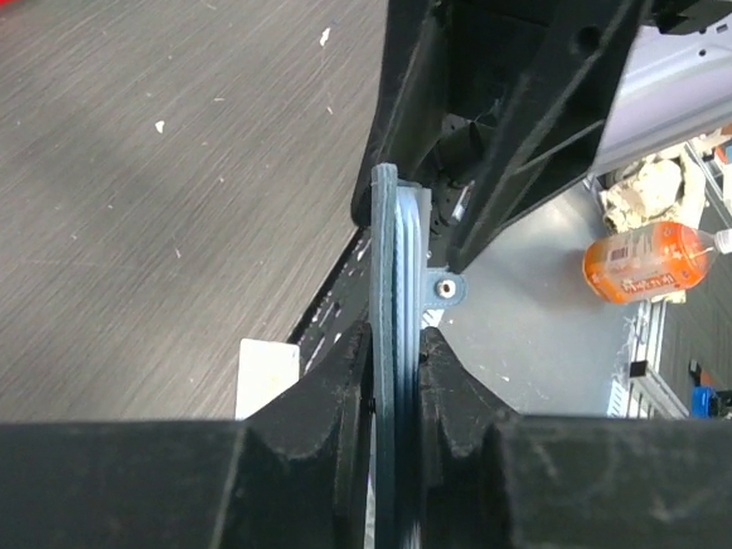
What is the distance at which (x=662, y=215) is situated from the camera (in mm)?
895

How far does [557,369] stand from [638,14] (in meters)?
0.615

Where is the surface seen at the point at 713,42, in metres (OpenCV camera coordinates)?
(0.301, -0.201, 0.447)

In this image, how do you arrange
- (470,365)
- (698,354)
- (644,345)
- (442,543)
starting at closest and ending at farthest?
(442,543)
(470,365)
(644,345)
(698,354)

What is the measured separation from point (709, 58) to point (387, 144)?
1.390ft

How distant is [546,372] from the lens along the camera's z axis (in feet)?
2.278

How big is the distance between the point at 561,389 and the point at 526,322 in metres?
0.105

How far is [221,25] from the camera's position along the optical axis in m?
0.512

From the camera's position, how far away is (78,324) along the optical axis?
1.238 feet

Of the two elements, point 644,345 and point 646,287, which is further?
point 644,345

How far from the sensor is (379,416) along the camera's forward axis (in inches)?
4.21

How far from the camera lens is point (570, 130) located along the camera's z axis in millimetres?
187

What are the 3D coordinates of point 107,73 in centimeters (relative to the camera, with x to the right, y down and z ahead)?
(-20.0, -15.7, 43.2)

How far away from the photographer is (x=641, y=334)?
0.891 metres

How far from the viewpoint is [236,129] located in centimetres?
49.4

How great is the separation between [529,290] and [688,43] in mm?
350

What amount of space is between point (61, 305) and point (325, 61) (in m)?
0.365

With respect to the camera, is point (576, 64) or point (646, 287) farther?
point (646, 287)

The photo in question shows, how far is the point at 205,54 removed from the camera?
1.618ft

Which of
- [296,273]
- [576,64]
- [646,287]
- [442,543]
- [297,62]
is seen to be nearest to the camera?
[442,543]

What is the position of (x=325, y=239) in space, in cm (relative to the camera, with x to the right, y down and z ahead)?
(-3.8, -3.3, 52.7)

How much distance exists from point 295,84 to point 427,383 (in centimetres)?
50.6

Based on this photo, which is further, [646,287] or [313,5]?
[646,287]
